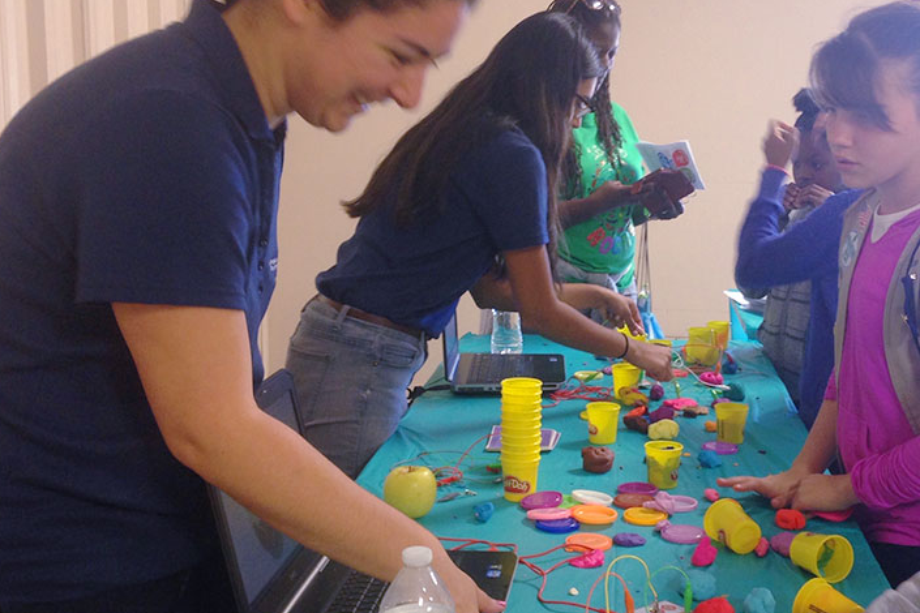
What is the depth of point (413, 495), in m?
1.621
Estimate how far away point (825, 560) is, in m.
1.447
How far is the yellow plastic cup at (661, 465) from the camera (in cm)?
177.2
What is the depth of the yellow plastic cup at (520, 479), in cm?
173.3
